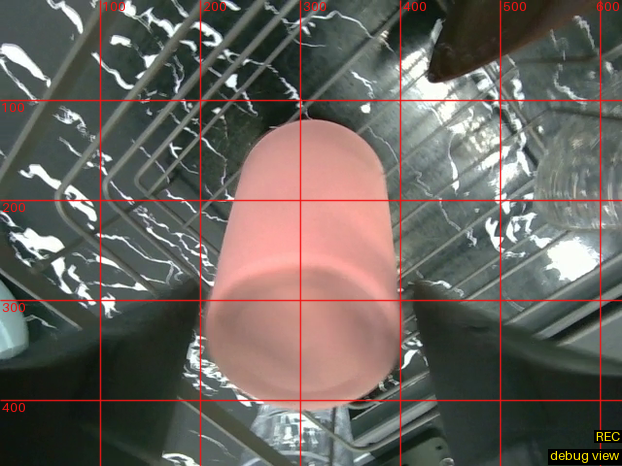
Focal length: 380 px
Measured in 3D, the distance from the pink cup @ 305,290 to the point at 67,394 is 5.7 centimeters.
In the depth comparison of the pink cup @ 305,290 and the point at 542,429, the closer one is the point at 542,429.
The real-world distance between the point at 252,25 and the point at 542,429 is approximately 22.5 centimeters.
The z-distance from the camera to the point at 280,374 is 11.8 centimeters.
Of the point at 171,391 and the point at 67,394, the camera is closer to the point at 67,394.
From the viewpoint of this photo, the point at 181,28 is 21.5 centimeters away.
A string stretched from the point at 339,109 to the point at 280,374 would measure 16.6 centimeters.
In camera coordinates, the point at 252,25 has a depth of 21.3 centimeters.
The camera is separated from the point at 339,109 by 22.9 centimeters.
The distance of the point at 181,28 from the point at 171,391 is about 19.6 centimeters.
